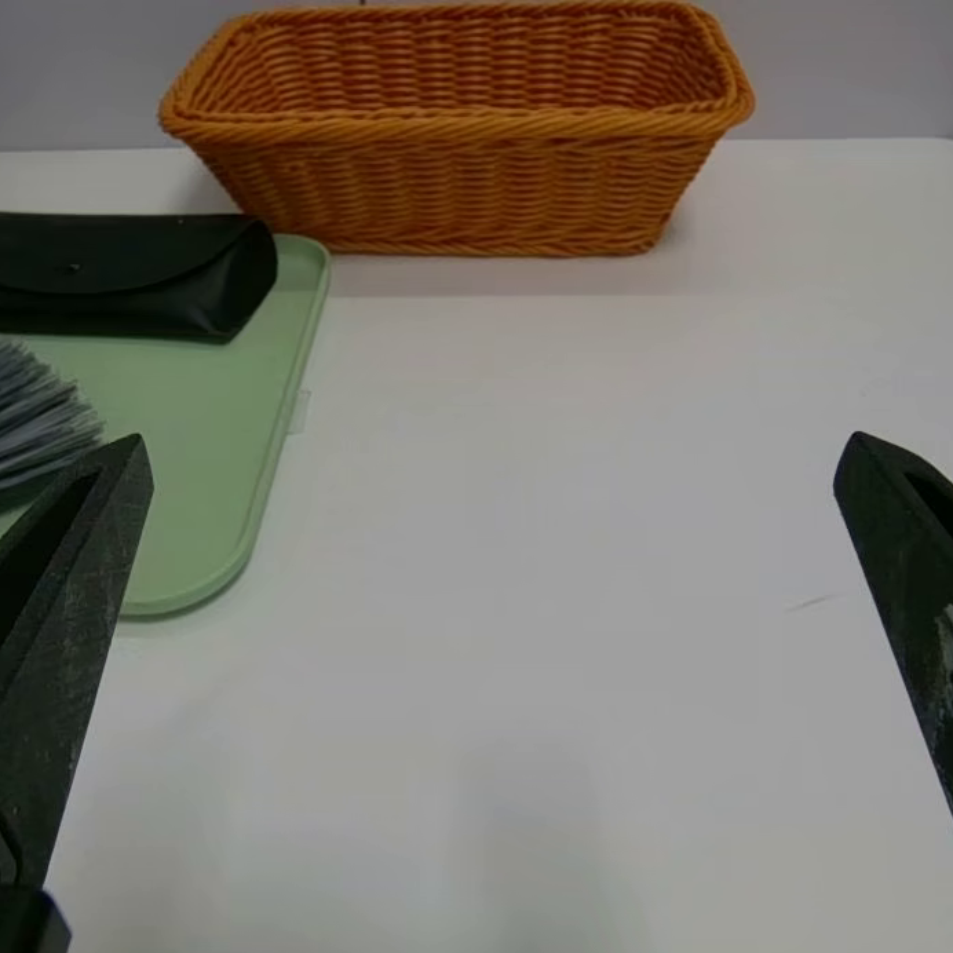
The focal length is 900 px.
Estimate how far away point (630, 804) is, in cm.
25.4
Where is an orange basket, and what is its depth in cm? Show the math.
Location: (463, 132)
Opposite edges: (164, 129), (731, 129)
Size in the image = 731 - 164 = 567 px
Real size ~ 26.5 cm
Depth = focal length * real size / size in the image = 900 * 26.5 / 567 = 42.1 cm
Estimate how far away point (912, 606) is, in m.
0.10
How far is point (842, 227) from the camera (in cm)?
50.1
